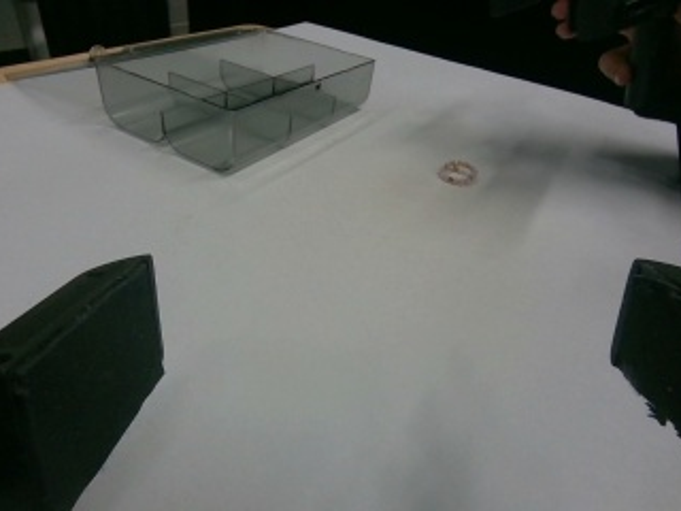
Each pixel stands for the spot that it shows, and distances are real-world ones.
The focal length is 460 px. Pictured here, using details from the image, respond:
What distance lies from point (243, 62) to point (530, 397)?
384 mm

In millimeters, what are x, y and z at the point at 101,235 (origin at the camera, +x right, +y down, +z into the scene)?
(-123, -10, 237)

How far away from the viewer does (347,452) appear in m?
0.16

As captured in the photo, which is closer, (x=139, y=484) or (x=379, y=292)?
(x=139, y=484)

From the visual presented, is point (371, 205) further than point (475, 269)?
Yes

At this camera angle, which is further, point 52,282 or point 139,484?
point 52,282

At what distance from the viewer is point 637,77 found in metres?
0.33

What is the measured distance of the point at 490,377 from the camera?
194 mm

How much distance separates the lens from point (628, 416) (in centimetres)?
18.7

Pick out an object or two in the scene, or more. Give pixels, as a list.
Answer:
- ring (458, 173)

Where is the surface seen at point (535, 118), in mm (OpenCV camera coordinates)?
(198, -140, 467)

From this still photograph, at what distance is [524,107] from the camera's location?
49.2cm

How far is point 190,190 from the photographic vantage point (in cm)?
28.2

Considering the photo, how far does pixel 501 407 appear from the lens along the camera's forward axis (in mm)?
183

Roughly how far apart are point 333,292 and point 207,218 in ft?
0.29

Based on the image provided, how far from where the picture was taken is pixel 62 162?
288mm

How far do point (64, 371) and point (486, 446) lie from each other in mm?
150

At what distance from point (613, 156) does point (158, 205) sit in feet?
1.25
